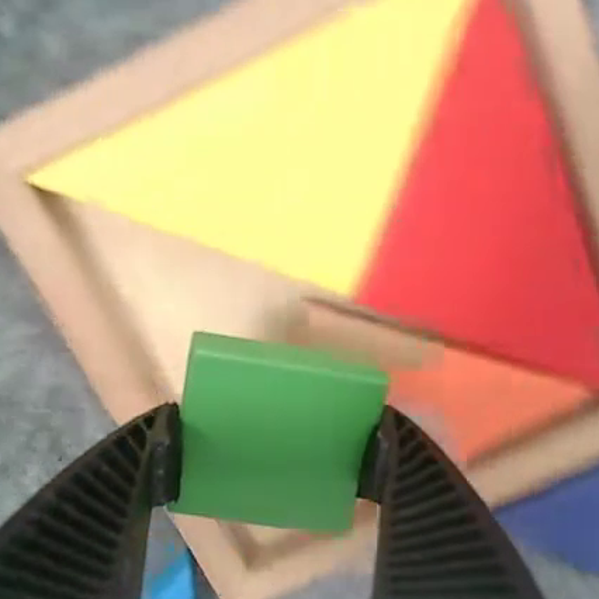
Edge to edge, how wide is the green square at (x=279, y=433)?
It measures about 3.6 cm.
